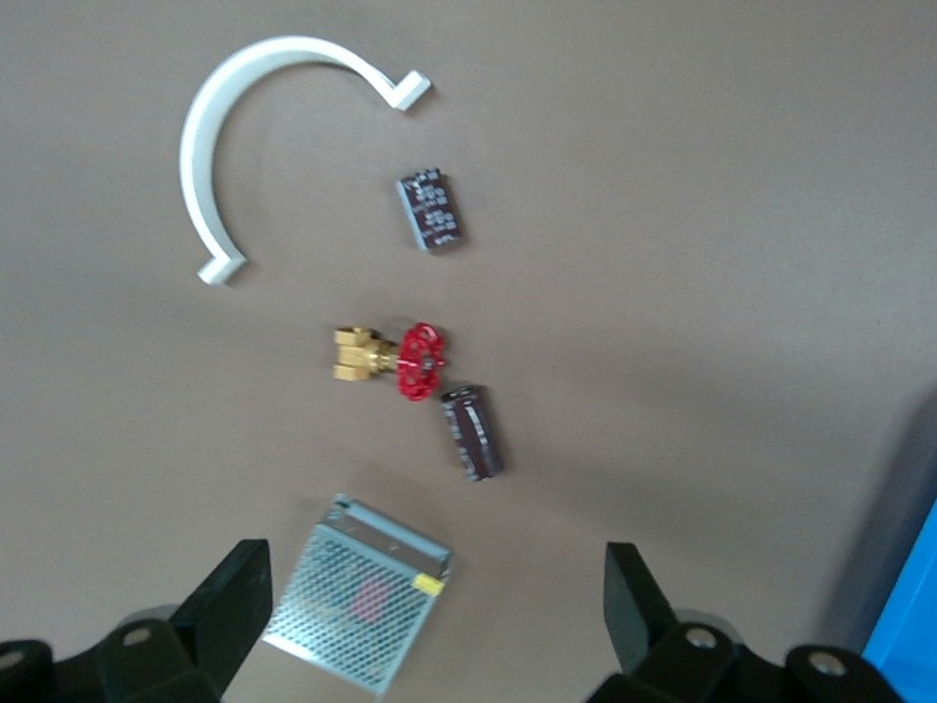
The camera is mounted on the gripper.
wrist-cam end effector alignment to the dark brown cylindrical electrolytic capacitor located at (x=463, y=403) (mm)	3 to the right / 12 up
fingertip approach distance the dark brown cylindrical electrolytic capacitor located at (x=463, y=403) (mm)	225
sideways and up-down TCP shift to the red valve wheel (mm)	23 to the left / 43 up
